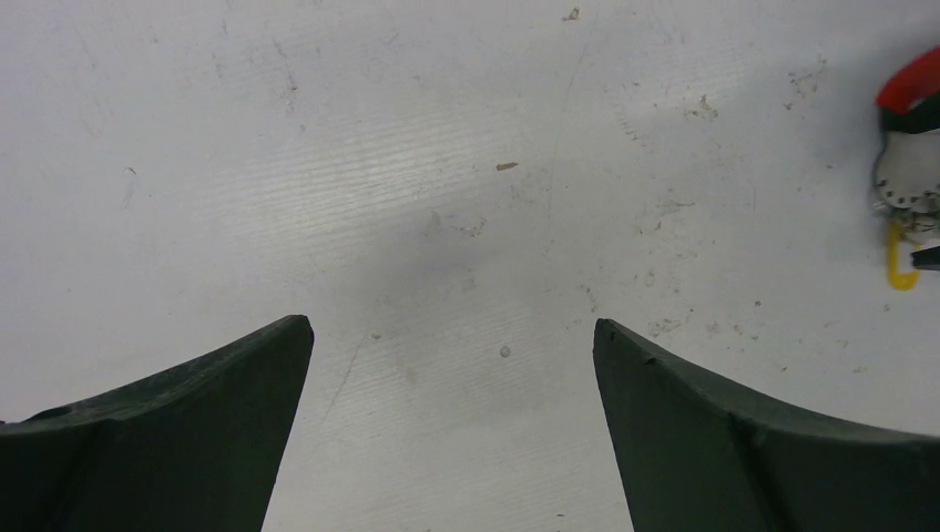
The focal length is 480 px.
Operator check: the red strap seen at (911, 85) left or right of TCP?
right
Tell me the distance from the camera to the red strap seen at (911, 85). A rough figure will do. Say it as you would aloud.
twenty-nine centimetres
